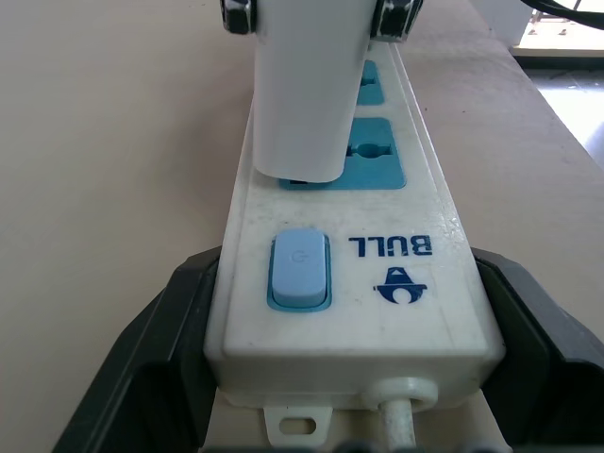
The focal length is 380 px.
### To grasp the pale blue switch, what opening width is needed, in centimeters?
1.1

